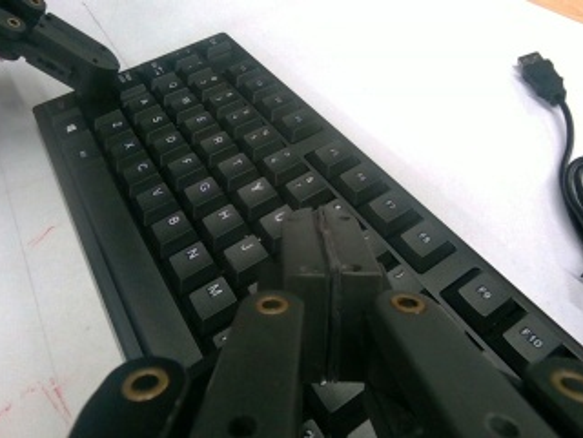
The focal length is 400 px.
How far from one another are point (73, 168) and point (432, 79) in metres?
0.214

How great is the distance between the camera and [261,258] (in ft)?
0.492

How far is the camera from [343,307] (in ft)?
0.264

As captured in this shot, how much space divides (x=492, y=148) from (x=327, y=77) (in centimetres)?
10.7

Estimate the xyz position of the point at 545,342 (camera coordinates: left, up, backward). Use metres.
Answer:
(-0.080, -0.039, -0.127)

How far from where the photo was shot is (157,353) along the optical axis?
0.430ft

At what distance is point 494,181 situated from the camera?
20.0cm

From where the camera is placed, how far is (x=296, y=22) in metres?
0.296

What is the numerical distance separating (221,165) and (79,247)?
0.076 metres

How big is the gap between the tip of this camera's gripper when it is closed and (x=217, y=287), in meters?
0.048

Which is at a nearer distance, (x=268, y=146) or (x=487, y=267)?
(x=487, y=267)

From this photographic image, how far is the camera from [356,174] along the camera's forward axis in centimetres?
17.3

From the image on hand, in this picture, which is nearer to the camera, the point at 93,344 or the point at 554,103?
the point at 93,344

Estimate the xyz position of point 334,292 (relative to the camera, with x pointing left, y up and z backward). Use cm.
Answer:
(-0.9, -1.5, -8.0)

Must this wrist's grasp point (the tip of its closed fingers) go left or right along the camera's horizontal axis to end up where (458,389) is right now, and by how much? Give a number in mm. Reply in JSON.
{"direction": "right", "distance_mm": 16}

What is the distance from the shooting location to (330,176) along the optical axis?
177 mm

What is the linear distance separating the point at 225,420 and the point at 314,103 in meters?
0.212

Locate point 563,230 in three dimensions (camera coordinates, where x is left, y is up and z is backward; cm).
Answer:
(-12.3, -0.5, -18.2)

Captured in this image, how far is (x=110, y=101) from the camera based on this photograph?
0.216 m

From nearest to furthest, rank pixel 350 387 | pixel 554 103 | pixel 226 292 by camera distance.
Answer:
pixel 350 387 → pixel 226 292 → pixel 554 103

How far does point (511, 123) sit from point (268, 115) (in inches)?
5.41

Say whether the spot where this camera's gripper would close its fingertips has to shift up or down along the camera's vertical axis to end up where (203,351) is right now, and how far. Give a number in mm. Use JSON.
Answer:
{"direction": "down", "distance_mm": 38}

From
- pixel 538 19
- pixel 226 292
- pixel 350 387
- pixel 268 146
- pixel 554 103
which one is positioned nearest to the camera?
pixel 350 387

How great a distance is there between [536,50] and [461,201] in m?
0.157

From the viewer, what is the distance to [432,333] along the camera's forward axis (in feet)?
0.211

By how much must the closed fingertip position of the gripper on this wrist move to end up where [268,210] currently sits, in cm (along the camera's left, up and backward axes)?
(1.5, 1.0, -5.4)

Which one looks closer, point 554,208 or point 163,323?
point 163,323
